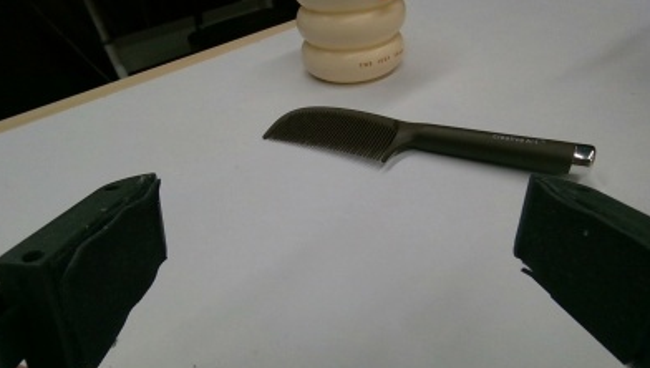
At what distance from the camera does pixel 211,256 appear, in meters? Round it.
approximately 0.20 m

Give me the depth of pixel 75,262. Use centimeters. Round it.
approximately 6 cm

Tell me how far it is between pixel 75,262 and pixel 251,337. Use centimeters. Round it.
approximately 11 cm

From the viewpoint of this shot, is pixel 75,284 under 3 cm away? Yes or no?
no

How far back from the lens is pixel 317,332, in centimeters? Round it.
approximately 16 cm

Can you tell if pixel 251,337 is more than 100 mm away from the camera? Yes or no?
yes

